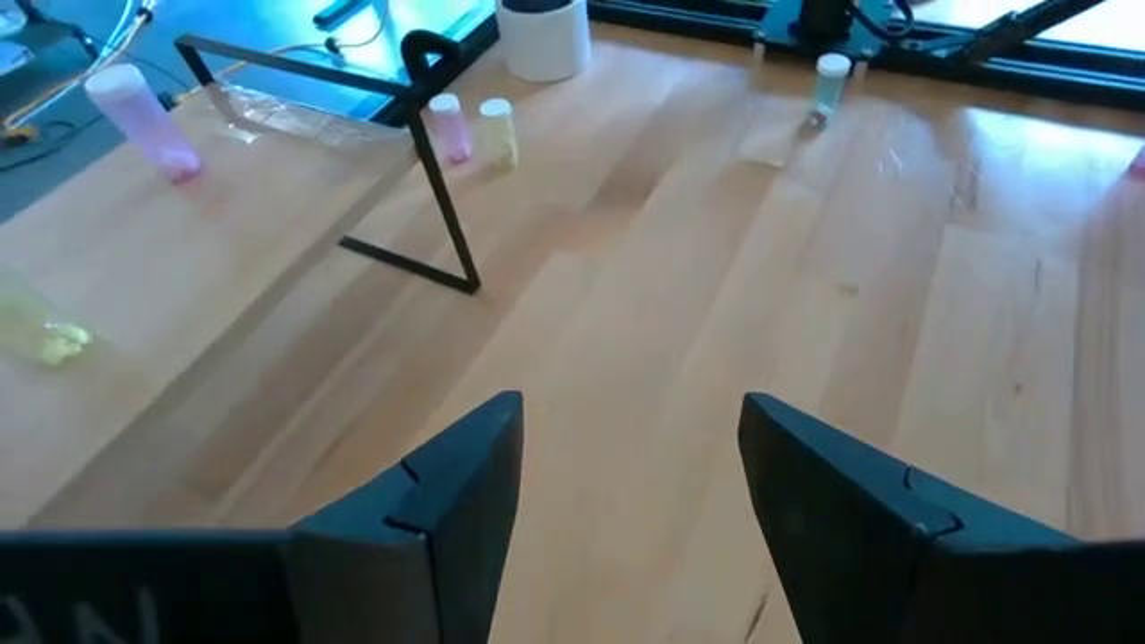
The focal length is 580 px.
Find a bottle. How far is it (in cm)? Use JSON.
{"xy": [120, 95], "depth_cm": 30.8}
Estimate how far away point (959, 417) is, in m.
0.37
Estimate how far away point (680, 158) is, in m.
0.55
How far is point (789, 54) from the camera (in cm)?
61.4
